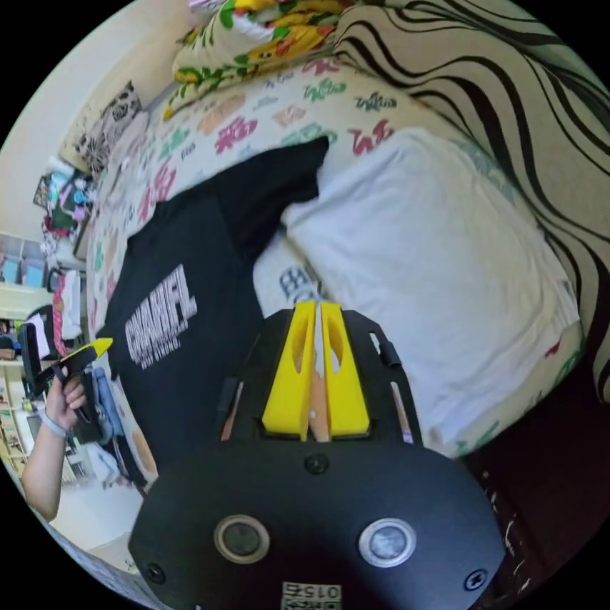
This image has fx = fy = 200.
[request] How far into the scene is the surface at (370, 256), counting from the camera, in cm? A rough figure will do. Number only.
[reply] 20
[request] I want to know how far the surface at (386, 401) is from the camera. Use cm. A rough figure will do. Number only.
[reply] 6
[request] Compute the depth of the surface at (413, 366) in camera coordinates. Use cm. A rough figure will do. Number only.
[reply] 18
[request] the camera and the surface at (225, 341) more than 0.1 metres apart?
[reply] yes
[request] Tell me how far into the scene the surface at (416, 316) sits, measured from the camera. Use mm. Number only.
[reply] 188
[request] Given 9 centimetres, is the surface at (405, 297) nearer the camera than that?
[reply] no
